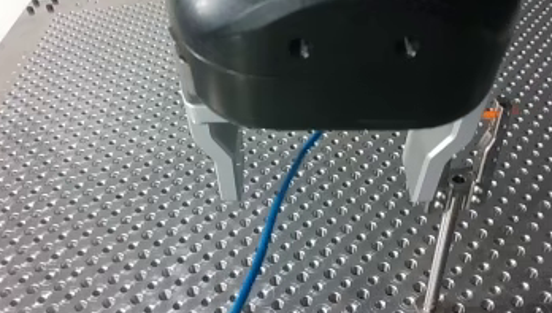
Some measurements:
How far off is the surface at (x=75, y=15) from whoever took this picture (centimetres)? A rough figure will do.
75
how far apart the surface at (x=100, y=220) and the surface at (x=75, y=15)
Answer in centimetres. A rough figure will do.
45
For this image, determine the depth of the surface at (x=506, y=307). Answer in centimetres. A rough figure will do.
32
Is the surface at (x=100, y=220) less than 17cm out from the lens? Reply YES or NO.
NO
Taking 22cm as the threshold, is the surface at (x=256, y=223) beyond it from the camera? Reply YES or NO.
YES
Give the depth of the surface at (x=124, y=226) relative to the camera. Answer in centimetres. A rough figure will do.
40
